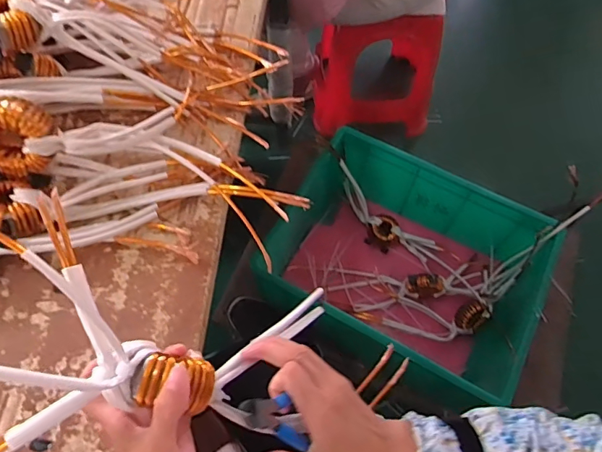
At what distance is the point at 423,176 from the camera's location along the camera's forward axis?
0.995 meters

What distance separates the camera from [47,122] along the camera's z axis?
0.464 metres

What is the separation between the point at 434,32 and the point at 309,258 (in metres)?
0.673

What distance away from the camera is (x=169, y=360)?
1.095 ft

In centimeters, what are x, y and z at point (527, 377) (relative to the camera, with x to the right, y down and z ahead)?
(48.2, 32.2, 97.1)

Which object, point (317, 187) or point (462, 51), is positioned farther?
point (462, 51)

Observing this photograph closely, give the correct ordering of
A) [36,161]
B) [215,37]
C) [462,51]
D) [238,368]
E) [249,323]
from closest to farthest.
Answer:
[238,368] → [36,161] → [215,37] → [249,323] → [462,51]

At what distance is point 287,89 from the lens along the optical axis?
1.217 metres

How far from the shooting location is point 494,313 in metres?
0.919

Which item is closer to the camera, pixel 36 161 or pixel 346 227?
pixel 36 161

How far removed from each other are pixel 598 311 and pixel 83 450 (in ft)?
4.411

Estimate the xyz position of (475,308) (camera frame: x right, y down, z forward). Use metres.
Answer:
(0.366, 0.172, 0.954)

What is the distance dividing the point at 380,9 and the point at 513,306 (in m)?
0.713

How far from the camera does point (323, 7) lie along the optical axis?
1011 mm

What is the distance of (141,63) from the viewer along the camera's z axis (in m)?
0.581

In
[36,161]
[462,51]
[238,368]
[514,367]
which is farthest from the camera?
[462,51]

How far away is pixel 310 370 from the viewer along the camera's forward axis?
378 millimetres

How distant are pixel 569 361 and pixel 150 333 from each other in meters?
1.392

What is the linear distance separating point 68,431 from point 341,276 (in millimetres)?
716

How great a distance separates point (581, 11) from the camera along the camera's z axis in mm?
1281

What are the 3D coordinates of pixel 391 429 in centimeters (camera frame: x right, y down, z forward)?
(7.7, 17.3, 38.7)

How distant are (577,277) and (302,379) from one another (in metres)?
1.207
